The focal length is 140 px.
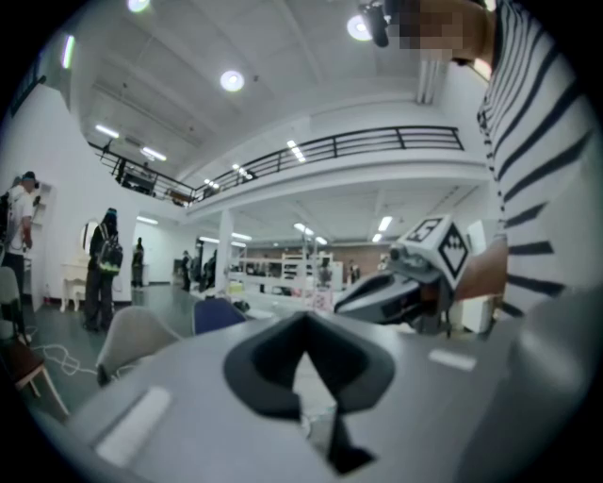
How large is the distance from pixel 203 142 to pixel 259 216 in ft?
13.700

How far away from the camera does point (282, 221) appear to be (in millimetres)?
4722

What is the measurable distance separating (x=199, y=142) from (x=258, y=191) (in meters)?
4.580

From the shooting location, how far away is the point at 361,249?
6483 millimetres

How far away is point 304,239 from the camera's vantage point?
7.846ft

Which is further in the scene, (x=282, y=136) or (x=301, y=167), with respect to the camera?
(x=282, y=136)

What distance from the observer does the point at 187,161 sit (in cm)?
481.6

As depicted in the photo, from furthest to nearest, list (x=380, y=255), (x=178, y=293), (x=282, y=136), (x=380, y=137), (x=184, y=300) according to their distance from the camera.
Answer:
(x=380, y=255) > (x=282, y=136) > (x=178, y=293) > (x=184, y=300) > (x=380, y=137)

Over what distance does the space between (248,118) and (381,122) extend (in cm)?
398.3

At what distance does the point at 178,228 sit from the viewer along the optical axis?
445.1cm

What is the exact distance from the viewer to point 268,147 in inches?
179.15

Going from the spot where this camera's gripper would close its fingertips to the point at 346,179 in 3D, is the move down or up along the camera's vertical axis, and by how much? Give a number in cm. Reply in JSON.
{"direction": "up", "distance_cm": 107.6}

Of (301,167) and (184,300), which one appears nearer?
(301,167)

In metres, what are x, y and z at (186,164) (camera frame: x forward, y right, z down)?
(4.835, -5.171, -3.418)

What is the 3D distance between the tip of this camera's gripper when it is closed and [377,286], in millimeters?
140

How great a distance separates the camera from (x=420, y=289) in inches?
5.45

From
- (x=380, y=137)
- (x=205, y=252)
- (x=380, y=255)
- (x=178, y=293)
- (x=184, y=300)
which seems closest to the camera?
(x=380, y=137)

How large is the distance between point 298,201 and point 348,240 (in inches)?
165.33

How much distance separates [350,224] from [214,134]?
20.262 feet

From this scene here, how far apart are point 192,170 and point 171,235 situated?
2.782 meters

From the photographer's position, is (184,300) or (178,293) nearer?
(184,300)

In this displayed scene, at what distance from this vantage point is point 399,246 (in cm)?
18.9

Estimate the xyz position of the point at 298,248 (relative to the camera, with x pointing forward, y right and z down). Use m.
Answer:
(6.704, -0.189, 0.350)

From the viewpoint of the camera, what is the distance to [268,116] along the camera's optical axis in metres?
3.402

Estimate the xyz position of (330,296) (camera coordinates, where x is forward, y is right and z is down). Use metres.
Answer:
(3.069, 0.636, 1.259)

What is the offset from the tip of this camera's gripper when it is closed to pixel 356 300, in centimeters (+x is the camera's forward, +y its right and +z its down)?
(5.9, 6.2, 2.3)

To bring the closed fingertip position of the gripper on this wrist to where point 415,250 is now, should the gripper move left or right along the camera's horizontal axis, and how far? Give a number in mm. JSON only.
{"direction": "right", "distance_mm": 145}
